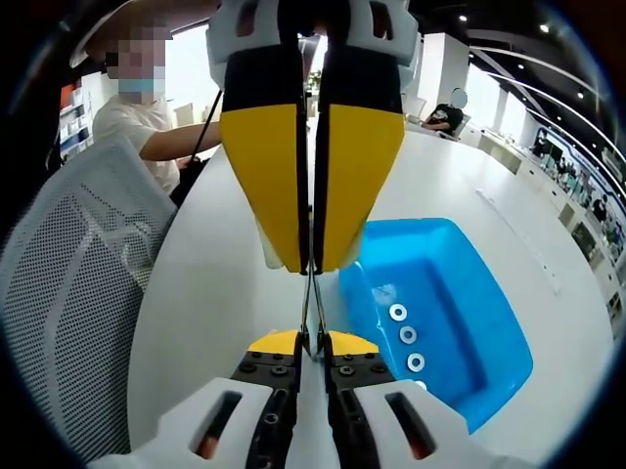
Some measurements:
- The spot at (192, 356) and the spot at (210, 220): which is further from the camera?
- The spot at (210, 220) is farther.
- What distance is the blue container near (479, 293) from the camera at? (Unit: m)
- Close to 0.130 m.
- how far apart the blue container near (479, 293) and the spot at (209, 220)
(Unit: m)
- Close to 0.298 m.
- What's the distance from my viewpoint to the spot at (393, 305)? (Unit: m)
- Around 0.158 m.
- How far is the spot at (311, 361) from me, looking through this camera? (Unit: m)
- It's about 0.129 m away.
